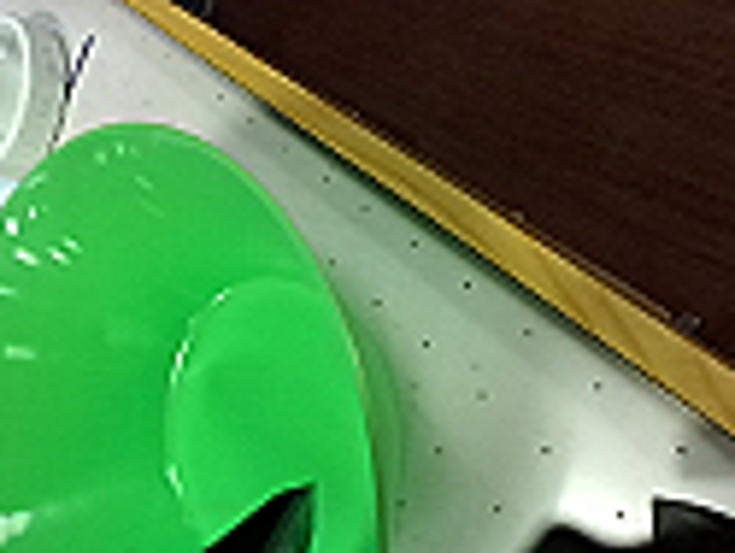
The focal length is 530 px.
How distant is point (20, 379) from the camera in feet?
0.79

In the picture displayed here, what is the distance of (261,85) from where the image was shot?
0.21 metres

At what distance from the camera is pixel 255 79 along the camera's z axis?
213mm

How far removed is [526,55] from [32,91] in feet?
2.65

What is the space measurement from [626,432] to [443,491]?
0.06m

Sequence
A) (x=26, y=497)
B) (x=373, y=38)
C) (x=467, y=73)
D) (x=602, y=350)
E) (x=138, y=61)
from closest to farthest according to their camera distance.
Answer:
1. (x=602, y=350)
2. (x=26, y=497)
3. (x=138, y=61)
4. (x=467, y=73)
5. (x=373, y=38)

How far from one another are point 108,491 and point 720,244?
819mm

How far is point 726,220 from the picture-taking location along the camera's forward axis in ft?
2.42

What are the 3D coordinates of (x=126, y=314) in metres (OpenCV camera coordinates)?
(-0.105, 0.017, 0.242)

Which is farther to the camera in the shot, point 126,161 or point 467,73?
point 467,73

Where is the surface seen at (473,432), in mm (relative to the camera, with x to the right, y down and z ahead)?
(35, 51, 171)

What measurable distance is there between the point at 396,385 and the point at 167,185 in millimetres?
109

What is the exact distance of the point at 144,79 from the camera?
0.29m

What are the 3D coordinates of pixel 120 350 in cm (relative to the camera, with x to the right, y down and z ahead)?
(-11.0, 3.3, 24.7)

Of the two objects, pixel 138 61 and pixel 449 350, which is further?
pixel 138 61

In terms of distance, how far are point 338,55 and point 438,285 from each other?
1.10 meters

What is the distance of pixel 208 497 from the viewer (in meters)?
0.23

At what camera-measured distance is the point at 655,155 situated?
0.79 m

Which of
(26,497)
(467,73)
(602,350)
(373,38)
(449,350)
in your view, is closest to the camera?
(602,350)

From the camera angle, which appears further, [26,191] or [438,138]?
[438,138]

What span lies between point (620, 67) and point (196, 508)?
876 millimetres

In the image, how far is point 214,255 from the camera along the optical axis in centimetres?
22.3

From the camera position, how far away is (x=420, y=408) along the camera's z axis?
0.599 ft
